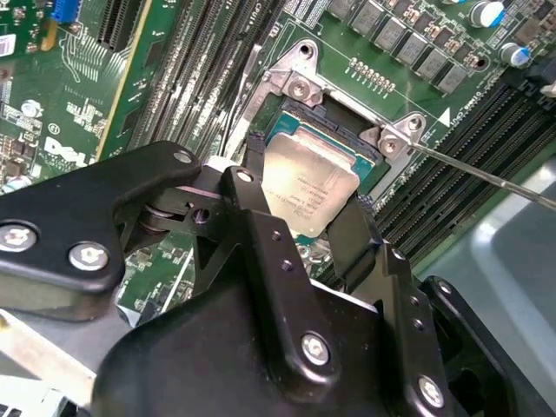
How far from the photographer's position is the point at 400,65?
0.14 metres

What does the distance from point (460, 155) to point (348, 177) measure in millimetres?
54

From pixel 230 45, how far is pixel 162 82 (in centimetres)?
3.2

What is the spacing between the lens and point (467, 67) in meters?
0.14

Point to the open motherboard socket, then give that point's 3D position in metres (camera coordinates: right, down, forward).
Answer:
(299,82), at (0.009, -0.049, 0.135)

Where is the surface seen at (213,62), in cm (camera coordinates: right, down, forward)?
(-2.5, -5.8, 13.7)

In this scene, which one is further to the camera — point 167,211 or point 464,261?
point 464,261

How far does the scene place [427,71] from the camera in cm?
13.1

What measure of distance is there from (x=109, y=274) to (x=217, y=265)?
0.121 ft

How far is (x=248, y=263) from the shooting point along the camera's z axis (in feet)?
0.26

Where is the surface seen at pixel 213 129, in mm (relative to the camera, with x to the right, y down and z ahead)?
(-28, -34, 152)

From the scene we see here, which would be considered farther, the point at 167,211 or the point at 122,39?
the point at 122,39

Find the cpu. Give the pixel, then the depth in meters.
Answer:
(307, 178), 0.145 meters

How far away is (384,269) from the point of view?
109mm

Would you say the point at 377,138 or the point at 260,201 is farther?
the point at 377,138

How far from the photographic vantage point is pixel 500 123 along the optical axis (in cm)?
14.1

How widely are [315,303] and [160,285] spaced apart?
0.16 metres

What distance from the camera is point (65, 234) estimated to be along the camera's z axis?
0.06 m

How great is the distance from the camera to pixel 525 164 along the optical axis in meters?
0.15
